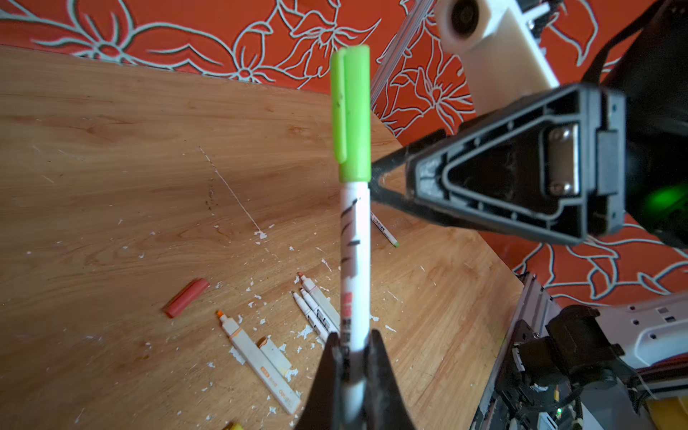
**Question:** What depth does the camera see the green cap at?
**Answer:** around 7.5 cm

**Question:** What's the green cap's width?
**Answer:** around 1.2 cm

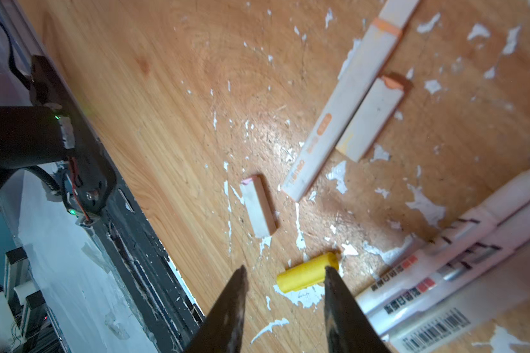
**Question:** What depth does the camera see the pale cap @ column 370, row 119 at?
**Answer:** around 10.0 cm

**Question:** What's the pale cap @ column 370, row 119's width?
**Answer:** around 1.4 cm

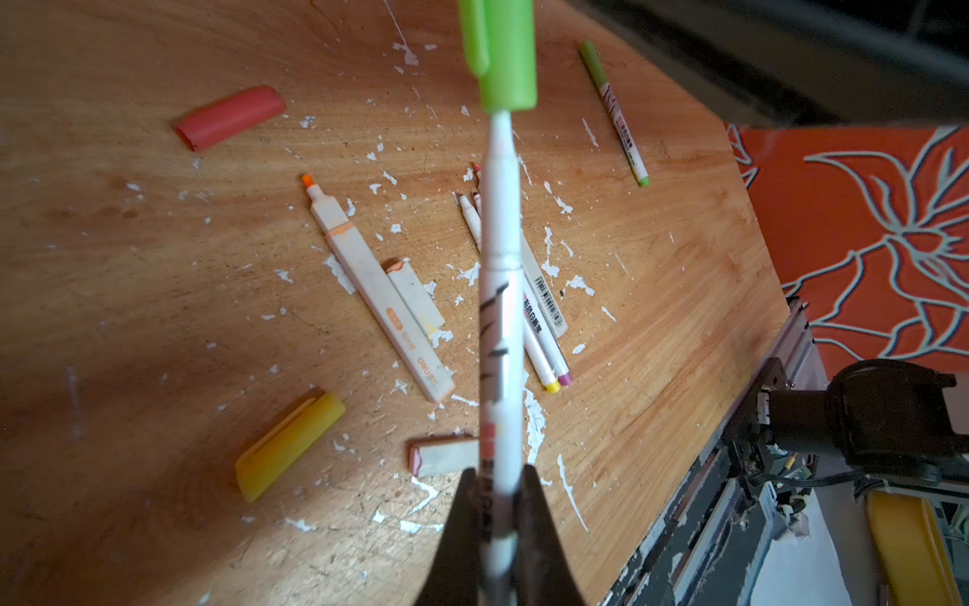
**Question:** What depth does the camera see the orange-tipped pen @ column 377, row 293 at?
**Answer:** around 16.4 cm

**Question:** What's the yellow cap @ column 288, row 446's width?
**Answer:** around 1.5 cm

